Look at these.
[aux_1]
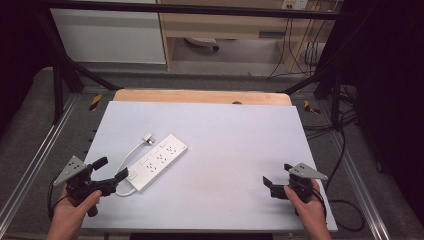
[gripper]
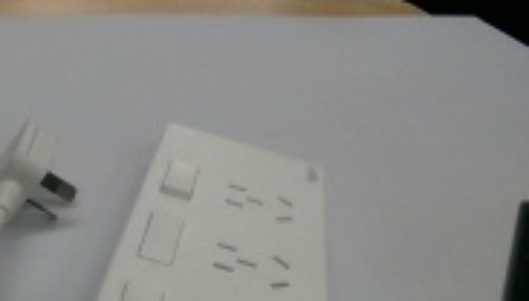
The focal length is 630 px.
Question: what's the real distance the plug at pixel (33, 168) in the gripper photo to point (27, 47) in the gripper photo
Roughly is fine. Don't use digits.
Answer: one hundred eighty-two millimetres

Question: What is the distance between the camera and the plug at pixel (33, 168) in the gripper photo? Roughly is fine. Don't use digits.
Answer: two hundred forty-seven millimetres

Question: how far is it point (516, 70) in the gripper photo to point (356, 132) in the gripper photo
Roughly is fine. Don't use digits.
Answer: two hundred seventy-five millimetres

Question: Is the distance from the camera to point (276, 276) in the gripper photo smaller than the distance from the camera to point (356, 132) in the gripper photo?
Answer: yes

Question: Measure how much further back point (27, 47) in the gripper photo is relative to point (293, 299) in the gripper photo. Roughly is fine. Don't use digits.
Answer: one hundred fifty-seven millimetres

